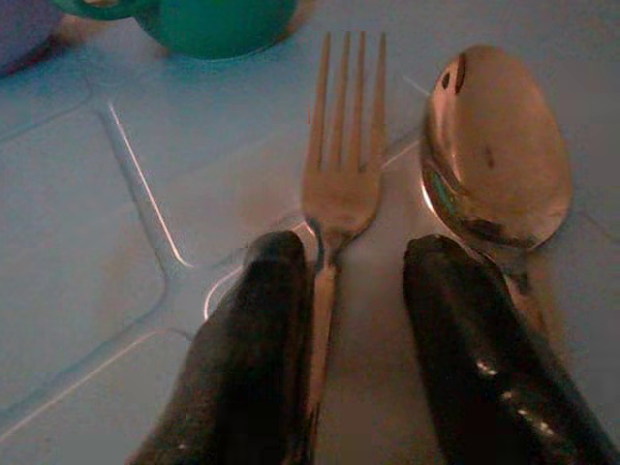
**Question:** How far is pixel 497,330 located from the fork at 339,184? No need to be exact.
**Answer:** 7 cm

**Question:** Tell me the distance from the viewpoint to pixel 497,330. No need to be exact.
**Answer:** 6 cm

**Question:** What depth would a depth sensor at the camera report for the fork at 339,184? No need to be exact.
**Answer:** 12 cm

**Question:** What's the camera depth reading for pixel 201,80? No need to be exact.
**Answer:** 16 cm

